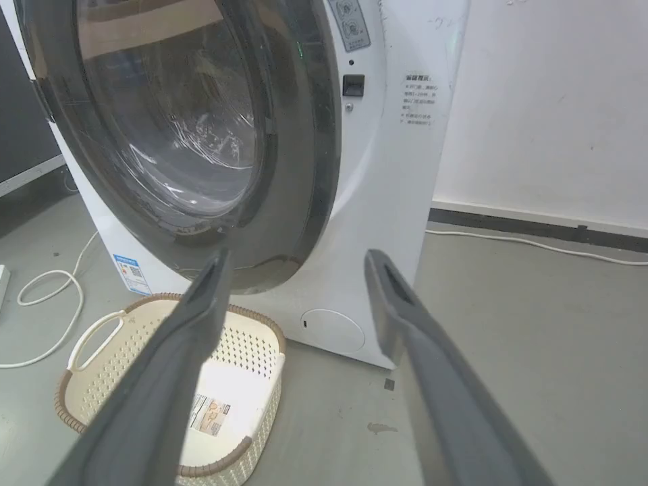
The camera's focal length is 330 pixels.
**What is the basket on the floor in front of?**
The washing machine

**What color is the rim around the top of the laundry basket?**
Brown

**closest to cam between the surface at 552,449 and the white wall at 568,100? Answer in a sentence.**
The nearer one is the surface at 552,449.

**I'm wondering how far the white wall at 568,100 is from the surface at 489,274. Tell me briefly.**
Somewhere around 16.4 inches.

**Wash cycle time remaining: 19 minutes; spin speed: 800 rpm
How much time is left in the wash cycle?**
19 minutes

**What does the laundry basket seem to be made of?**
Plastic

